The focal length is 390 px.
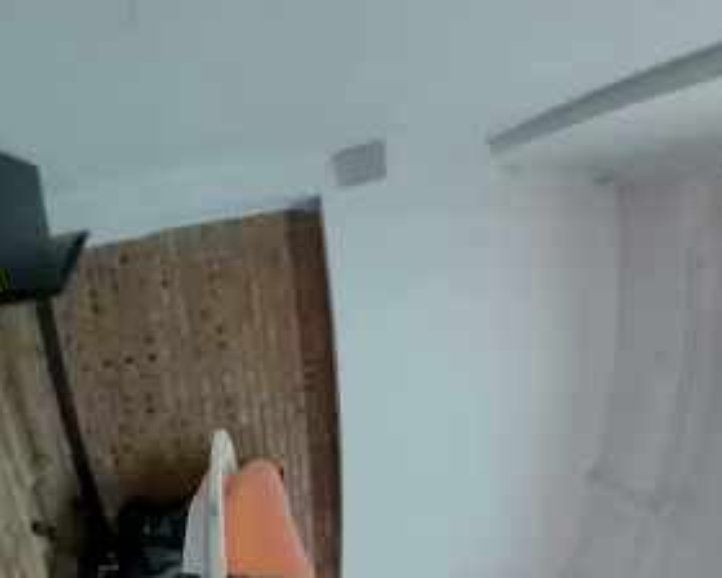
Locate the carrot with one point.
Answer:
(269,522)

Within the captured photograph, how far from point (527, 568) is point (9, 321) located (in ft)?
11.07

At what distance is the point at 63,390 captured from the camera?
4.880 feet

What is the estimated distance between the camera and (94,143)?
930 mm

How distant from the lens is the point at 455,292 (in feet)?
6.39

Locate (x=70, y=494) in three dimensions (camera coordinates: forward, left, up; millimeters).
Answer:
(1378, 1400, -1007)

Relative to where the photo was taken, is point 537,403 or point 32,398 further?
point 537,403

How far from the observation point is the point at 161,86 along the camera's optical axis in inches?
30.83

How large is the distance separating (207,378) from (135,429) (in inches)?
18.71

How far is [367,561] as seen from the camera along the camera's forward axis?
191.9cm

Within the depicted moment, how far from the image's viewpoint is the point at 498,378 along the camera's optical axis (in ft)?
6.77

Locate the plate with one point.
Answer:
(215, 561)

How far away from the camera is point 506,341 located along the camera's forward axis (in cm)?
206.0

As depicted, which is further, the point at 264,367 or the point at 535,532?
the point at 535,532

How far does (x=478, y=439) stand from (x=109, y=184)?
6.976ft

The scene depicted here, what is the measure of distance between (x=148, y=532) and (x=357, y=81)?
1.82m

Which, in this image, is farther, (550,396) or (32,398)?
(550,396)

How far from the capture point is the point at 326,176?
5.560 ft

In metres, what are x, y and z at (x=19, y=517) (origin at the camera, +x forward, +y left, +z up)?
(0.920, 1.270, -0.858)
